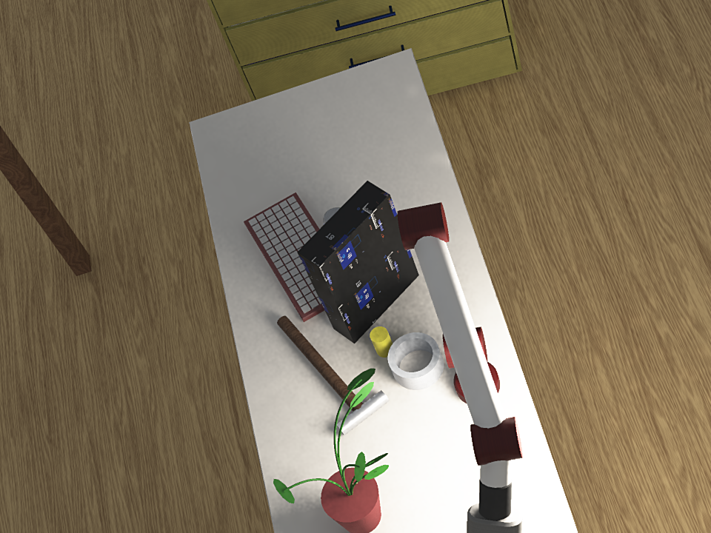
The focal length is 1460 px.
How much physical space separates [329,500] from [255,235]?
2.308 ft

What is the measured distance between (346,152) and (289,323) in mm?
451

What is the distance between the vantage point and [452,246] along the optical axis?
300.8 cm

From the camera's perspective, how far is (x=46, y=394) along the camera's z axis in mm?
4021

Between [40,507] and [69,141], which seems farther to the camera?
[69,141]

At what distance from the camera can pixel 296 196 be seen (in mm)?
3156

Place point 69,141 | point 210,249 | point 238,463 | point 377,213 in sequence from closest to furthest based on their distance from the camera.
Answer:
point 377,213 < point 238,463 < point 210,249 < point 69,141

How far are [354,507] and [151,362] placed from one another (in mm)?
1487

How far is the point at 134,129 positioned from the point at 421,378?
1.965m

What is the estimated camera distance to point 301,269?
3.043 m

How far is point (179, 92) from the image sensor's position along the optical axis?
4.526 metres

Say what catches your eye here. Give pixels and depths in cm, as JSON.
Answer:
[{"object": "hammer", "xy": [333, 379], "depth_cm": 287.0}, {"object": "box", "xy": [359, 261], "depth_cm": 279.5}]

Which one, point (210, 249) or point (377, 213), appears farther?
point (210, 249)

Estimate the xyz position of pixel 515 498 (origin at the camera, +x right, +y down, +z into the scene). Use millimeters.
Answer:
(292, 424, 2673)

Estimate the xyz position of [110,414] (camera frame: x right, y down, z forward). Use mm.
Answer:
(-659, 398, 3936)

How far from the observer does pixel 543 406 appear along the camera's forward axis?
3.651m

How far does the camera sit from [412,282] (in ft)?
9.780

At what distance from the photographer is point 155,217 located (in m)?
4.276
